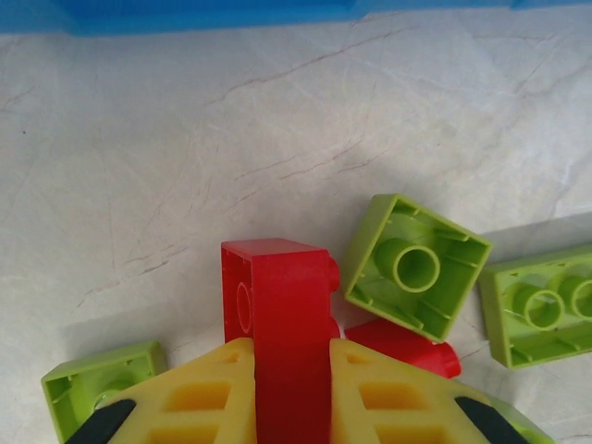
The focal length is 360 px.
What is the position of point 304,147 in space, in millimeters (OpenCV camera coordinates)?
(5, -24, 117)

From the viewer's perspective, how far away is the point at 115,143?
0.369ft

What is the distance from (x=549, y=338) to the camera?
11.9 centimetres

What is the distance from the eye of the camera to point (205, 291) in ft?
0.385

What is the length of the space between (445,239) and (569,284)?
0.045 m

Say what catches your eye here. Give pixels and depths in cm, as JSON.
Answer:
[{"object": "red lego", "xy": [282, 314], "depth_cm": 7.8}]

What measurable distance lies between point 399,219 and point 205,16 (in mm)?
78

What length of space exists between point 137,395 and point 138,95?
87 millimetres

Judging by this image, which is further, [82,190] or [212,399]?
[82,190]

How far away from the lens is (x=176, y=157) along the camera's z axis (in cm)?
11.4

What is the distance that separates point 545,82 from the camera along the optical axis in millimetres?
122

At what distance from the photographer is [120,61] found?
0.364 feet

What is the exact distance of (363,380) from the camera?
7.0 centimetres

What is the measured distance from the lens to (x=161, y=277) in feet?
0.381

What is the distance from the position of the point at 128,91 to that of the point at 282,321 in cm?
8.6

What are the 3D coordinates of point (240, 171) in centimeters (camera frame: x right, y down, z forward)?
(-1.6, -1.6, 11.6)

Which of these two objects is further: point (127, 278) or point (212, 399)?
point (127, 278)

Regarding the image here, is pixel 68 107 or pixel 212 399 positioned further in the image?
pixel 68 107
